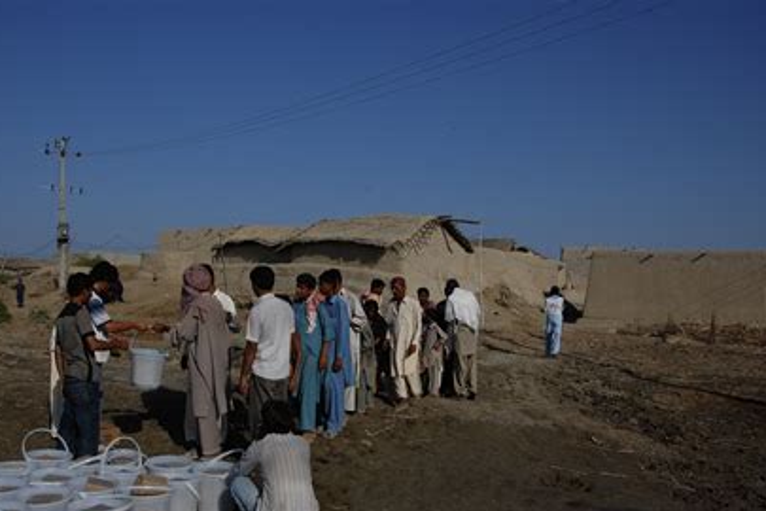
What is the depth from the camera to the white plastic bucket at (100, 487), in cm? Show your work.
Edges: (78, 487), (120, 483)
Actual size across the line of sight ≈ 26.7 cm
Size in the image = √((120 - 78)² + (487 - 483)²) = 42 px
Focal length ≈ 780 px
Distance from the camera = focal length × actual size / size in the image = 780 × 26.7 / 42 = 495.9 cm
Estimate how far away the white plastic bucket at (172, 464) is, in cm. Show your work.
Edges: (144, 464), (193, 464)
Actual size across the line of sight ≈ 35.2 cm
Size in the image = 193 - 144 = 49 px
Distance from the camera = focal length × actual size / size in the image = 780 × 35.2 / 49 = 560.3 cm
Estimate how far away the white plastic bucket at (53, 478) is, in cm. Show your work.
Edges: (30, 476), (79, 478)
Actual size across the line of sight ≈ 31.4 cm
Size in the image = √((79 - 30)² + (478 - 476)²) = 49 px
Distance from the camera = focal length × actual size / size in the image = 780 × 31.4 / 49 = 499.8 cm
